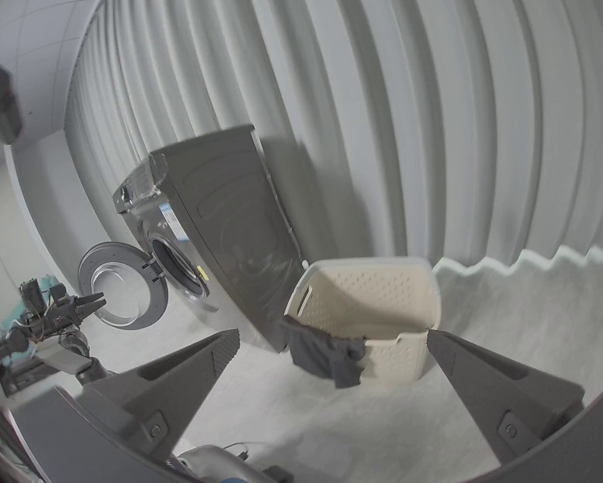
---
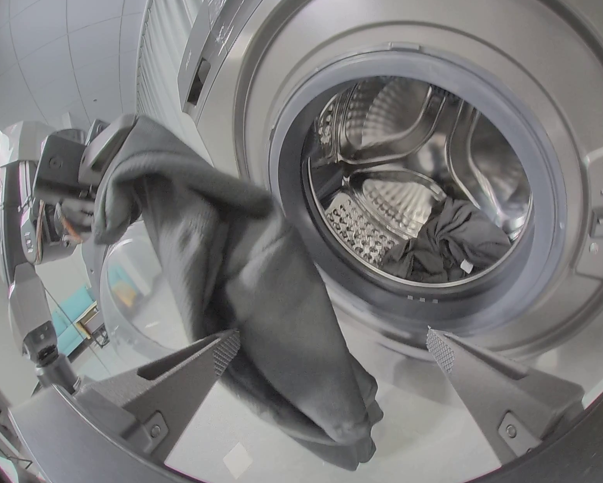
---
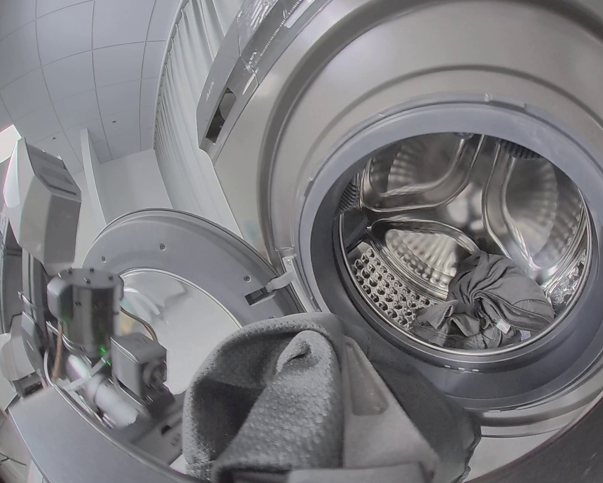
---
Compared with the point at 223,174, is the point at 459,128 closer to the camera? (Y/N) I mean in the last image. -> Y
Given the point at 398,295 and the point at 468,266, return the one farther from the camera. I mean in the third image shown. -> The point at 398,295 is deeper.
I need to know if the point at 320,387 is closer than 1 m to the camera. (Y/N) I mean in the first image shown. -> Y
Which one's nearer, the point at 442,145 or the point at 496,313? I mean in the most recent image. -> The point at 496,313 is the nearer one.
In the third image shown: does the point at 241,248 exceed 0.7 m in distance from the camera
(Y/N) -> N
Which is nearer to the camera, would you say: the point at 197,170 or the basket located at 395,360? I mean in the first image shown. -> The nearer one is the basket located at 395,360.
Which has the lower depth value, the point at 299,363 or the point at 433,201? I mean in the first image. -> The point at 299,363 is the nearer one.
